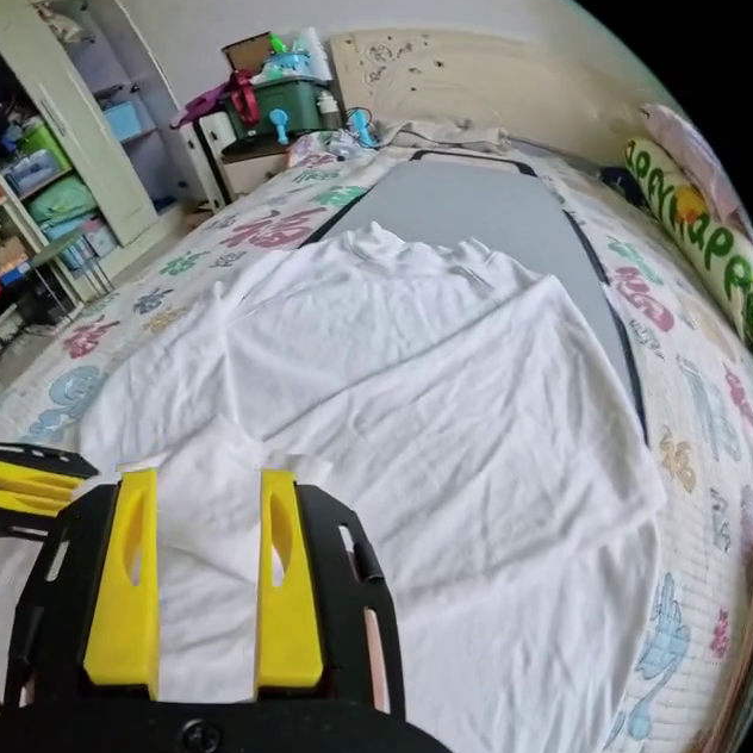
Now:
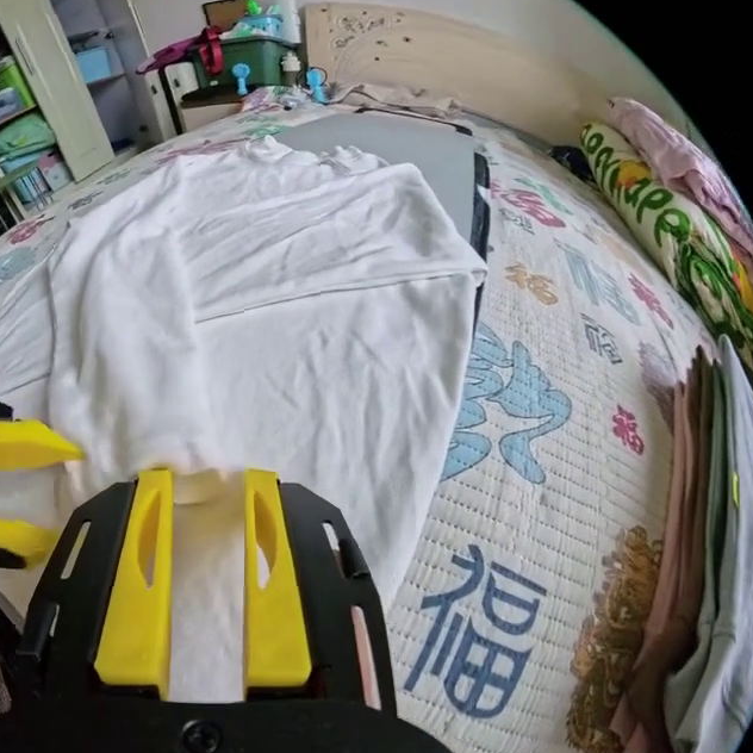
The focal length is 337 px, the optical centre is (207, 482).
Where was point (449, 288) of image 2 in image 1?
[644, 561]
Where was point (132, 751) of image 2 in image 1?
on the gripper
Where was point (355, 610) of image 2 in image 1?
on the gripper
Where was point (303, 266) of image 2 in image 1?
[508, 533]
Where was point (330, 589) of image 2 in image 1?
on the gripper
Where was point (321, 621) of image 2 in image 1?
on the gripper
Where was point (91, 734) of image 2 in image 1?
on the gripper
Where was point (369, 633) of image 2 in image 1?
on the gripper
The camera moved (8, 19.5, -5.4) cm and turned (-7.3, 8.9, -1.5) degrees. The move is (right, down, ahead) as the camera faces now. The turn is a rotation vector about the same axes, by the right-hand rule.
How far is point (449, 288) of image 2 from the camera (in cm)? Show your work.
In image 1: (644, 561)
Lens distortion: too large to triangulate
Depth ≈ 19.6 cm
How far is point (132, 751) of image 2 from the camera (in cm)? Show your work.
In image 1: it moves with the camera, so can't triangulate
Depth ≈ 4.2 cm
